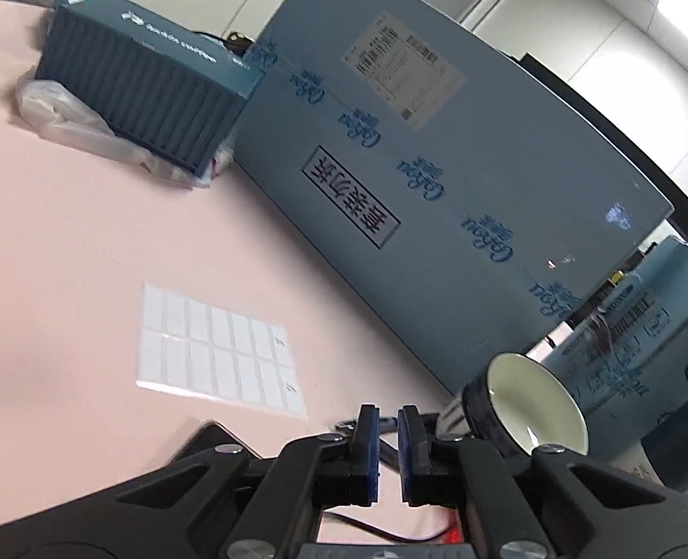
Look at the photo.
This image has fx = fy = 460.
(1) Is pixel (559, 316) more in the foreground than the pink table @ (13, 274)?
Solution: No.
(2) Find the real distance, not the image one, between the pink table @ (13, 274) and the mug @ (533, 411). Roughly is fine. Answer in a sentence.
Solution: It's about 16 inches.
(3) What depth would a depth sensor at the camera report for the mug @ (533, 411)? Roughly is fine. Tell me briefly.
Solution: Estimated at 15 inches.
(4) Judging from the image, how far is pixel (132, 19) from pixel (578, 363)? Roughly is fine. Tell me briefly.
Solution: Close to 23 inches.
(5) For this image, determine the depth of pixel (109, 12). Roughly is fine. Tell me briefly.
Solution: About 14 inches from the camera.
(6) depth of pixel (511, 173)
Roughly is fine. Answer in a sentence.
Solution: It's 16 inches away.
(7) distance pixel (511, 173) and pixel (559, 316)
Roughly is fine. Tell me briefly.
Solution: About 5 inches.
